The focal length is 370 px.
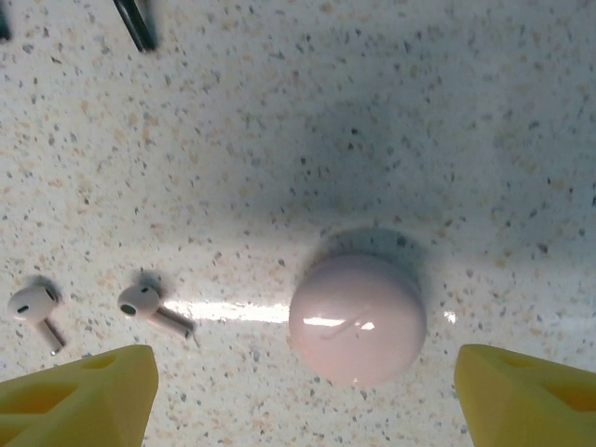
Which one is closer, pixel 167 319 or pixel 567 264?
pixel 567 264

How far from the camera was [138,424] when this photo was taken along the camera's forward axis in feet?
0.28

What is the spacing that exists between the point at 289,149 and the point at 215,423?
126 millimetres

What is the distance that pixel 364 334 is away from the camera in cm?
12.8

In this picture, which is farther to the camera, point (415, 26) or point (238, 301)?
point (238, 301)

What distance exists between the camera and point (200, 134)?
5.38 inches

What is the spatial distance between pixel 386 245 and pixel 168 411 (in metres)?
0.12

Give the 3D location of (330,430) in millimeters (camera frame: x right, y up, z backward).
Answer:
(13, -88, -157)

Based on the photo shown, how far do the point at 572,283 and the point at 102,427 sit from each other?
0.500 feet

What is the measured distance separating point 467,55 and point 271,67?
2.62 inches

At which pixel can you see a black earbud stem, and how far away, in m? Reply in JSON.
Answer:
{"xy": [138, 23], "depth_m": 0.124}

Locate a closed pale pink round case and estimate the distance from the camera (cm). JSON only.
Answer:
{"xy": [358, 319], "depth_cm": 12.8}

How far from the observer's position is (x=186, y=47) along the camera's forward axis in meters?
0.13

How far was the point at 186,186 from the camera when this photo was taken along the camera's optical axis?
0.465 ft

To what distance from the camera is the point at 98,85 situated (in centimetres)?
13.8

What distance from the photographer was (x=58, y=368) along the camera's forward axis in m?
0.08

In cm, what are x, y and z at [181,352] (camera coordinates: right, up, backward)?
(-5.1, -5.4, -15.8)

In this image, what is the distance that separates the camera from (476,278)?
13.6 cm

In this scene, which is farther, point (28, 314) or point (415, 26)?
point (28, 314)
